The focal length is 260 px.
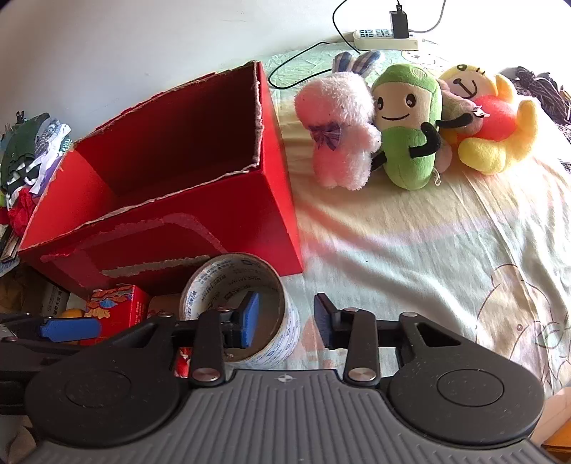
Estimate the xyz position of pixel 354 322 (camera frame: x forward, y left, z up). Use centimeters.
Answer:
(8.4, -2.3, -3.1)

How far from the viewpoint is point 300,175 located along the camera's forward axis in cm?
28.9

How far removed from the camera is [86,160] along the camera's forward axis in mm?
280

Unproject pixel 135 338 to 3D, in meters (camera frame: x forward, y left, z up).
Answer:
(0.069, 0.047, -0.033)

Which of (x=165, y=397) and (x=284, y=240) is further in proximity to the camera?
(x=284, y=240)

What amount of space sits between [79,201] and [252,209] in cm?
26.6

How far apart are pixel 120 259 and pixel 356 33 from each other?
23.56 inches

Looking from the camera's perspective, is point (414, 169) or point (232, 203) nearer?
point (232, 203)

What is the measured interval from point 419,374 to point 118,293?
227 mm

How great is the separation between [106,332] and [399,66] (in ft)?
1.17

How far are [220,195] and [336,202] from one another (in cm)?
14.7

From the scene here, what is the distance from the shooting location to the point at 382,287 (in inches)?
8.02

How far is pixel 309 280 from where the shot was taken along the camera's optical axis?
0.22 meters

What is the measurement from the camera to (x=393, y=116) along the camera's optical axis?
208 mm

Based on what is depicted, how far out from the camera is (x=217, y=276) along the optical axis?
165 mm

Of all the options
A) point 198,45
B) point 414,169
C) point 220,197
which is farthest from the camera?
point 198,45

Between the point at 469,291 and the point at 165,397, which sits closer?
the point at 165,397

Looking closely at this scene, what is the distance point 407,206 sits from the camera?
238 millimetres

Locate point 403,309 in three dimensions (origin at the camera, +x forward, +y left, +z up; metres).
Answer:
(0.189, -0.092, -0.062)

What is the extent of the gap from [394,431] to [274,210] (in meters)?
0.13

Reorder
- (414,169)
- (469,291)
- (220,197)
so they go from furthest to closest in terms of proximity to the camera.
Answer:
(414,169) → (469,291) → (220,197)

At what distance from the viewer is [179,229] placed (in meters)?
0.15

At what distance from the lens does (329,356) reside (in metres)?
0.18
